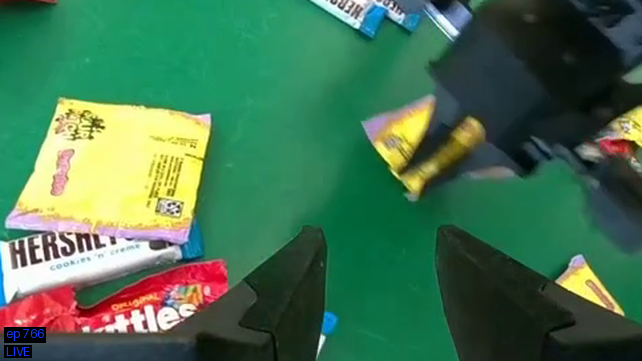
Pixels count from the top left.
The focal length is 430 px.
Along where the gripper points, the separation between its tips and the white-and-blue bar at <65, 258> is 7.2 cm.
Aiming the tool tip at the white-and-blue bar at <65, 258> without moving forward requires 13.8 cm to the left and 4.7 cm down.
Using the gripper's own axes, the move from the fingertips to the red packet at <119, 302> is 11.3 cm to the left, 6.6 cm down and 6.5 cm forward.
